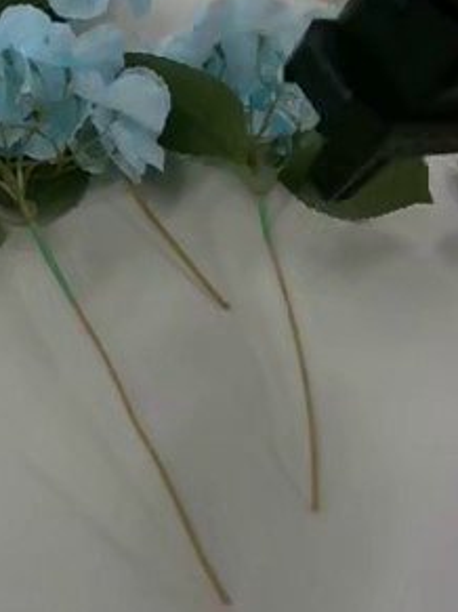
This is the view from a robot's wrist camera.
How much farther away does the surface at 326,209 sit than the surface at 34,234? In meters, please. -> Approx. 0.099 m.
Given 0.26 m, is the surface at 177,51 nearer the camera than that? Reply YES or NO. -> NO.
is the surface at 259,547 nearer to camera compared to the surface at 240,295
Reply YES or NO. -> YES.
